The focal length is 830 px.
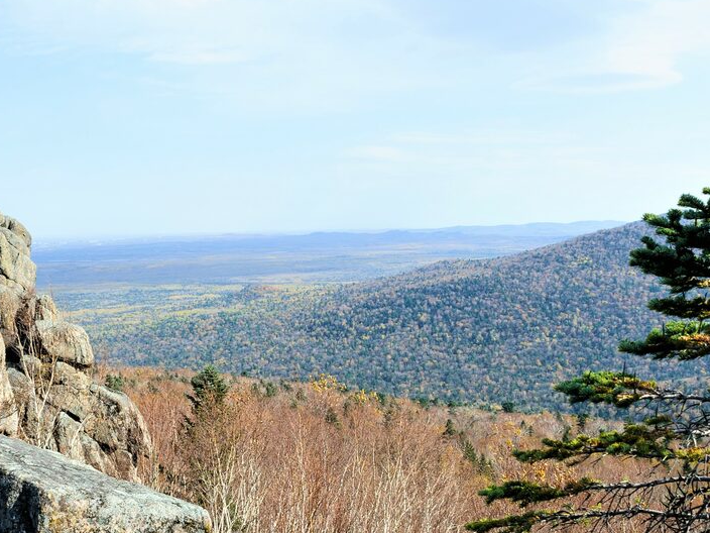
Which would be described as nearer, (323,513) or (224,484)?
(224,484)

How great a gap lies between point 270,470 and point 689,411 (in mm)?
29525

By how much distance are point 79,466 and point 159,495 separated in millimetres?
1872

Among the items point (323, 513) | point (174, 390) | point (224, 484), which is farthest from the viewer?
point (174, 390)

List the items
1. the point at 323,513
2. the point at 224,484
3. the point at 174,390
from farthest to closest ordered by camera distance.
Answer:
the point at 174,390
the point at 323,513
the point at 224,484

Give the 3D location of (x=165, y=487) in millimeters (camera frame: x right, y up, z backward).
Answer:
(-7861, -9165, -33181)

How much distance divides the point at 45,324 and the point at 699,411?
80.5ft

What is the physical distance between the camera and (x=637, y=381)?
10268mm

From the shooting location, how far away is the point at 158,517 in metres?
13.3

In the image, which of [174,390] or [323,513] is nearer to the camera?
[323,513]

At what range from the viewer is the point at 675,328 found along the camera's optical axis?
1002 cm

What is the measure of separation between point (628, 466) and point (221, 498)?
38.0m

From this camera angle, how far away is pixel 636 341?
9.93m

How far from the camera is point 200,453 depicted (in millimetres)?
32571

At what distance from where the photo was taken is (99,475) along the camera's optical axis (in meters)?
14.4

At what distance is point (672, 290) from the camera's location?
11.4 m

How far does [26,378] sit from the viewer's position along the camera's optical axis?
2666cm

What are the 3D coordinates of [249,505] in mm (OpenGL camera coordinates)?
(-3873, -8757, -29429)

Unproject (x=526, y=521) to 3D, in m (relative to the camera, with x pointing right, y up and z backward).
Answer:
(2.15, -3.24, -10.40)

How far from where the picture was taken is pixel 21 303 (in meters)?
30.3

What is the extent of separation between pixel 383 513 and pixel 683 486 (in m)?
24.9

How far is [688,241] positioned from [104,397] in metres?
25.3
